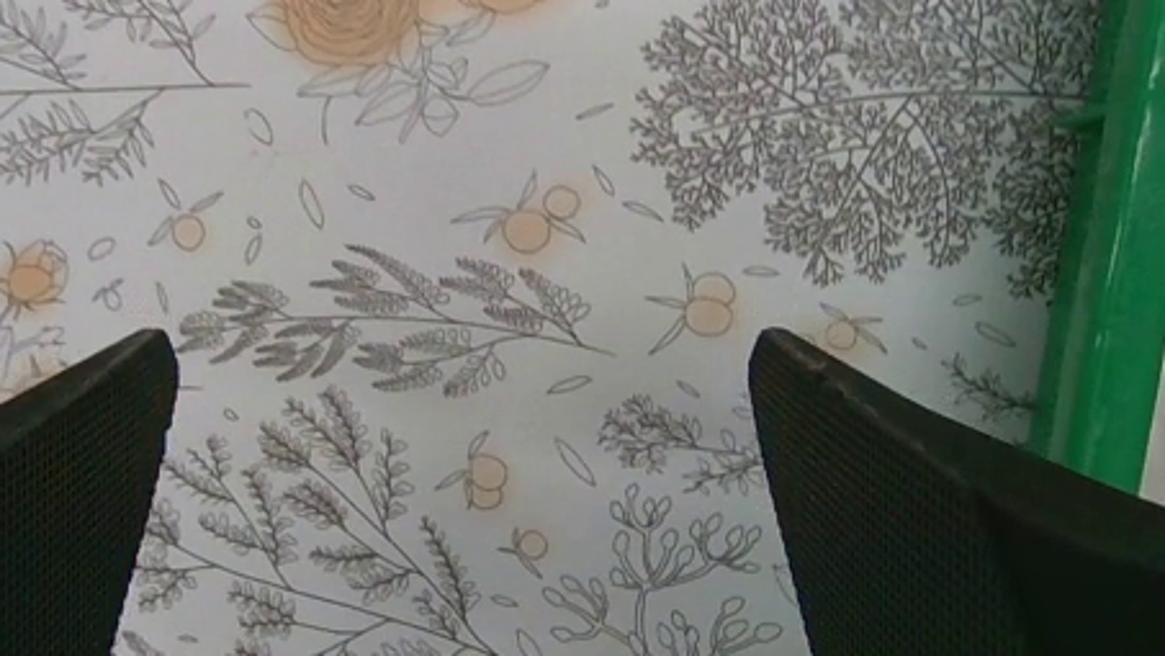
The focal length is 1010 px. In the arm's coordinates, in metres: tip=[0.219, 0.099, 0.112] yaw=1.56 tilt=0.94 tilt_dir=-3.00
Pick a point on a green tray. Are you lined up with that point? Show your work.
Green tray: at (1140, 124)
Spot straight below the gripper: (551, 323)
Offset right in the image ≈ 0.106 m
Offset up in the image ≈ 0.036 m
Image right, in the arm's axes = (cos(yaw), sin(yaw)) = (cos(1.56), sin(1.56)) = (0.011, 1.000)
Image up, in the arm's axes = (-sin(yaw), cos(yaw)) = (-1.000, 0.011)
Move = offset right * image right + offset up * image up = 0.106 * (0.011, 1.000) + 0.036 * (-1.000, 0.011) = (-0.035, 0.106) m
Goal = tip + move = (0.219, 0.099) + (-0.035, 0.106) = (0.184, 0.205) m
Distance to move = sqrt((-0.035)^2 + 0.106^2) = 0.112 m
Lined up (within 0.02 m)? 0.112 >= 0.02, so no
